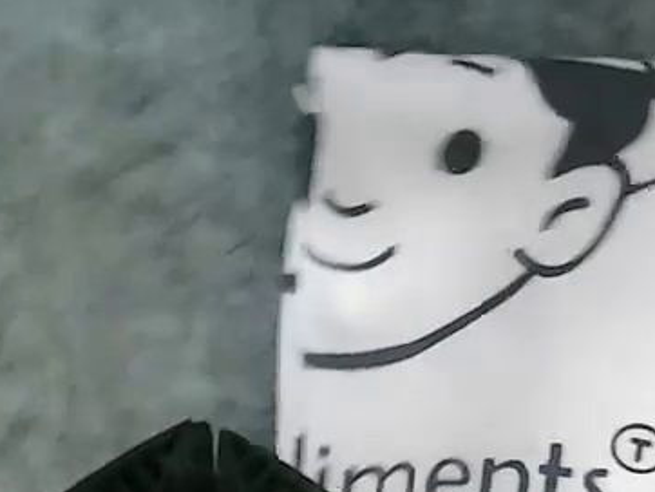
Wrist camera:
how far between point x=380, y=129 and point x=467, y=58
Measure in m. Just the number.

0.02

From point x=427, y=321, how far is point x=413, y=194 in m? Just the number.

0.03

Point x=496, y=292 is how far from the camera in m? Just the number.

0.18

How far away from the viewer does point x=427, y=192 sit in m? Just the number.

0.18

